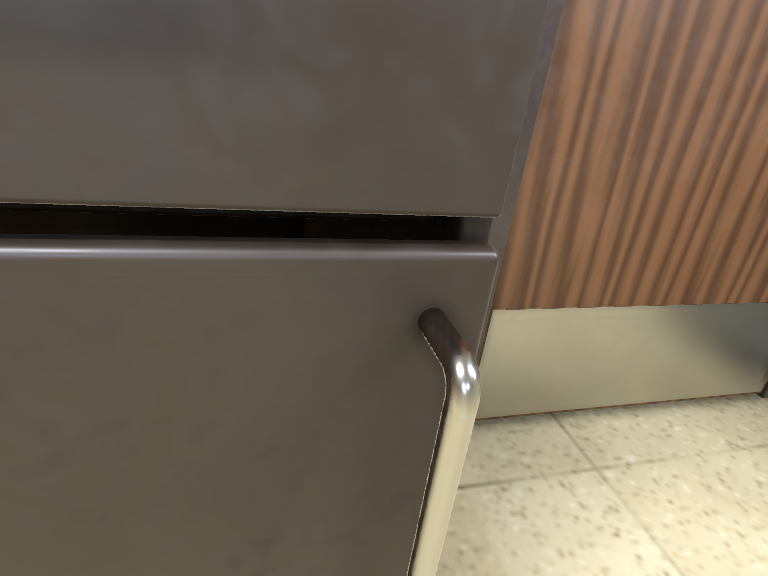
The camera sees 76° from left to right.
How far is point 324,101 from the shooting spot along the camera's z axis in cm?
17.3

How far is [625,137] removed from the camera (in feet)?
2.862

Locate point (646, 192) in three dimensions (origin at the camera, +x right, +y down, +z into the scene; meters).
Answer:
(0.503, -0.183, 0.939)

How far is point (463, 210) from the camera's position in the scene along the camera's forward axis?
207 millimetres

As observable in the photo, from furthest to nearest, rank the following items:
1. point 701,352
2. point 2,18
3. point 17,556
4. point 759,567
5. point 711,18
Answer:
point 701,352
point 759,567
point 711,18
point 17,556
point 2,18

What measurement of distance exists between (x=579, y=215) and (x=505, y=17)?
81.7cm

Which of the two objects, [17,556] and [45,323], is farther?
[17,556]

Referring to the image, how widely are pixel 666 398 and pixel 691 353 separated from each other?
5.41 inches

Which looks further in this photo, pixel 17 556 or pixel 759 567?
pixel 759 567

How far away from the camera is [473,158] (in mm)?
197

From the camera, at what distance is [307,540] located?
0.909 ft

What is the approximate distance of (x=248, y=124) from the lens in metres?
0.170

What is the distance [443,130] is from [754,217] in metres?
1.148

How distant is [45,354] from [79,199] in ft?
0.215

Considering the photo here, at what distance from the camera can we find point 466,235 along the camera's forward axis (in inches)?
9.28

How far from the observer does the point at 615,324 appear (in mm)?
1078

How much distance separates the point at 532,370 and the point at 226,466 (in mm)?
937

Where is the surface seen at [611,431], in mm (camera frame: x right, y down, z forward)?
(533, 336, 1147)

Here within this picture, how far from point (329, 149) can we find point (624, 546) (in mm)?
967

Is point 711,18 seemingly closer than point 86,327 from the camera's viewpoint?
No

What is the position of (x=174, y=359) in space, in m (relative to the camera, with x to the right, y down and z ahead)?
(-0.087, 0.030, 0.204)

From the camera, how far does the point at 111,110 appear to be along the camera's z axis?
0.158 m

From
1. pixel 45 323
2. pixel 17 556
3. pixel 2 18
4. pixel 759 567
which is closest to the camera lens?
pixel 2 18
